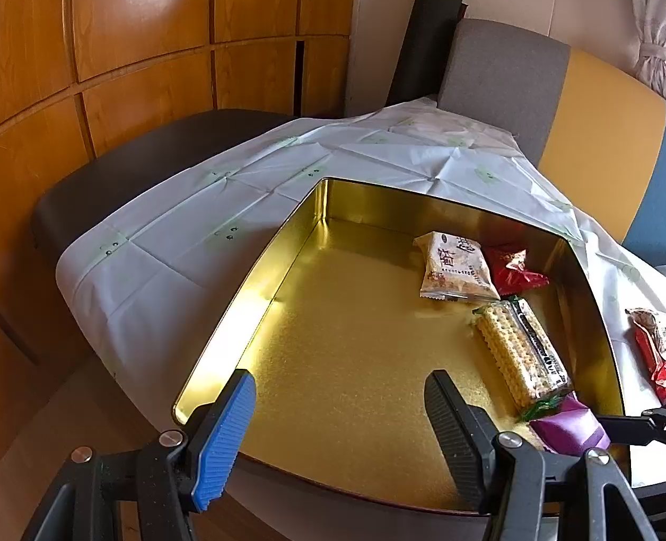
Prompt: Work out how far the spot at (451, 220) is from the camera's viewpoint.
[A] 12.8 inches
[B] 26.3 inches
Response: A

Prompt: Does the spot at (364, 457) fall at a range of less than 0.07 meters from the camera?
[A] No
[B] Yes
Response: A

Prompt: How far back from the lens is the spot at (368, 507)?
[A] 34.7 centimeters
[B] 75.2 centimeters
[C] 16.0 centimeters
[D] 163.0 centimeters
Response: C

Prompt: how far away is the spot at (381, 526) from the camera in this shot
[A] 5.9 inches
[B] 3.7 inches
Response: A

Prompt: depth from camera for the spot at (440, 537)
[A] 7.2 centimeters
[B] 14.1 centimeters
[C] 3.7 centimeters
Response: B

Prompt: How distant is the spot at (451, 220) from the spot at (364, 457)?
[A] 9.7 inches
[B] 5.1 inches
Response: A

